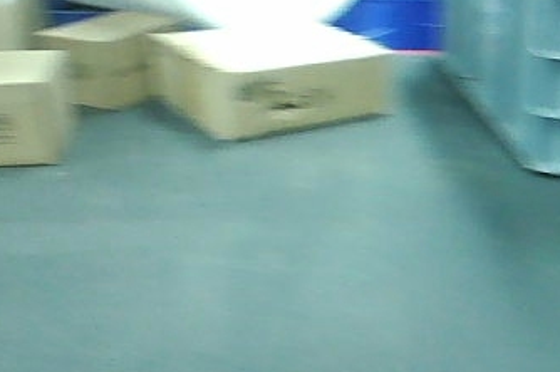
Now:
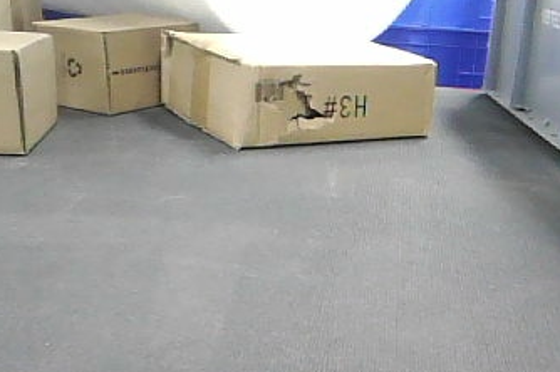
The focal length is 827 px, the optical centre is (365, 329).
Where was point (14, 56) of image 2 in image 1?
[40, 86]
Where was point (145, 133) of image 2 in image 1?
[148, 128]
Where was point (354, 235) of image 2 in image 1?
[324, 225]
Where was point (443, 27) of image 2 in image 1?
out of view
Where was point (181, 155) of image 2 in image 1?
[182, 152]
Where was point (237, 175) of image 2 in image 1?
[226, 170]
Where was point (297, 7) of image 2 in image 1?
out of view
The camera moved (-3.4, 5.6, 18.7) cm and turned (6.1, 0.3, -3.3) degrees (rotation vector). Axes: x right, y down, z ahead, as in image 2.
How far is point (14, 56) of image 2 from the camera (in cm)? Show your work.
Same point in image 1: (40, 86)
Lens distortion: small
With the camera's turn undone = (40, 86) rotated by (-6.1, -0.3, 3.3) degrees = (55, 161)
Shift in y = 161 − 56 = 105 px
Pixels from centre = 161 − 329 = -168 px
Depth = (focal length × move down − pixels from centre × move ahead) / shift = (827 × 5.6 − (-168) × 18.7) / 105 = (4631.2 − (-3141.6)) / 105 = 7772.8 / 105 = 74.0 cm
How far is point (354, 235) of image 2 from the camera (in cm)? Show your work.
Same point in image 1: (324, 225)
Lens distortion: small
With the camera's turn undone = (324, 225) rotated by (-6.1, -0.3, 3.3) degrees = (323, 311)
Shift in y = 311 − 235 = 76 px
Pixels from centre = 311 − 329 = -18 px
Depth = (focal length × move down − pixels from centre × move ahead) / shift = (827 × 5.6 − (-18) × 18.7) / 76 = (4631.2 − (-336.6)) / 76 = 4967.8 / 76 = 65.4 cm
